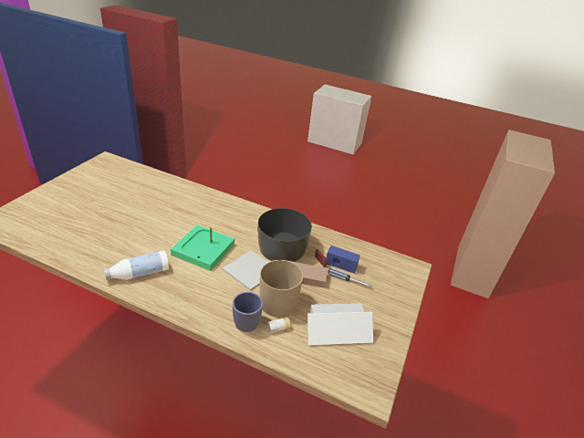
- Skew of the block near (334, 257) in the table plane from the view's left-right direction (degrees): 22 degrees
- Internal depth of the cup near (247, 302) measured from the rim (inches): 2.7 inches
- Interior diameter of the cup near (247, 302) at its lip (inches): 2.5 inches
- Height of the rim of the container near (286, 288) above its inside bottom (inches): 3.6 inches
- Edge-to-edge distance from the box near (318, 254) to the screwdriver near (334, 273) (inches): 0.8 inches
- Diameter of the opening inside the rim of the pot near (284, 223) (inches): 6.0 inches
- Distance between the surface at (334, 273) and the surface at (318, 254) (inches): 3.2 inches
